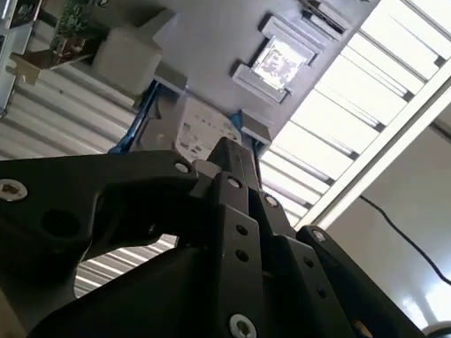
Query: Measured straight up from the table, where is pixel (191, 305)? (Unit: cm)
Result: 28.7
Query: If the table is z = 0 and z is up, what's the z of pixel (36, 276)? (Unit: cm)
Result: 28.8
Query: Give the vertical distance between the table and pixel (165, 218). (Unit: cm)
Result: 25.2
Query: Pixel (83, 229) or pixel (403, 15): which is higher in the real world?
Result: pixel (83, 229)
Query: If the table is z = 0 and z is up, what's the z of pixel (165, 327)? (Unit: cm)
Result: 29.4
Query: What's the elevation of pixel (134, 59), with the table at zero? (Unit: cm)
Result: 14.5
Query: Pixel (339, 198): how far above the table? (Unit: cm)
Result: 0.0
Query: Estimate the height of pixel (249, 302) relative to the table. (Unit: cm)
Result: 29.0
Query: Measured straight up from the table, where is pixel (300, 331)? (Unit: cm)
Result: 29.0
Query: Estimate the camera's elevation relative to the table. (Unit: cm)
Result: 33.6
